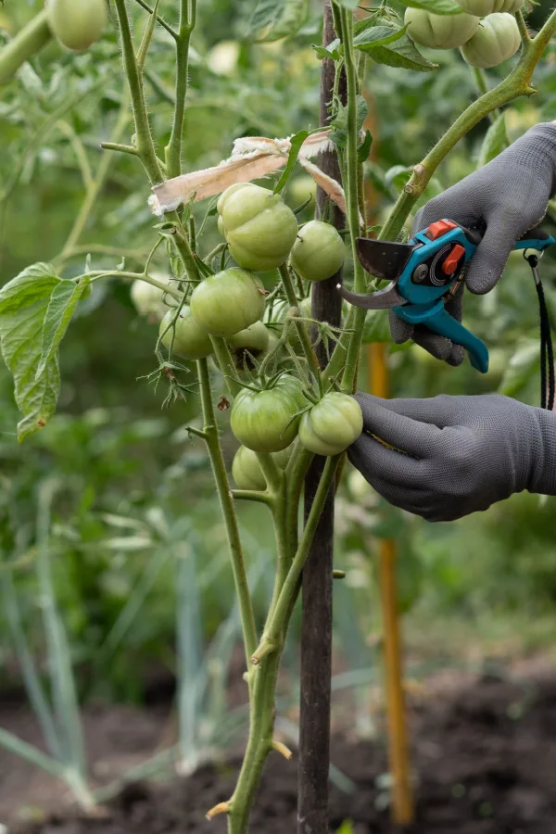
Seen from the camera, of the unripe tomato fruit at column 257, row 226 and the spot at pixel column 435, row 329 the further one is the spot at pixel column 435, row 329.
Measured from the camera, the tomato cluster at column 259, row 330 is one thousand one hundred fifty-four millimetres away.
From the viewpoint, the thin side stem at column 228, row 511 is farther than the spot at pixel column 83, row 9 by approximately three hundred thirty-nine millimetres.
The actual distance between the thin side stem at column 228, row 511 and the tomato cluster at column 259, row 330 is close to one hundred seventy-seven millimetres.
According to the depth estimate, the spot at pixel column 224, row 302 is one thousand fifty-one millimetres from the camera.
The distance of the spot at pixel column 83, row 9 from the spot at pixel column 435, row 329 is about four hundred eighty-three millimetres.
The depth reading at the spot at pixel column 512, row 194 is one thousand two hundred thirty-five millimetres.
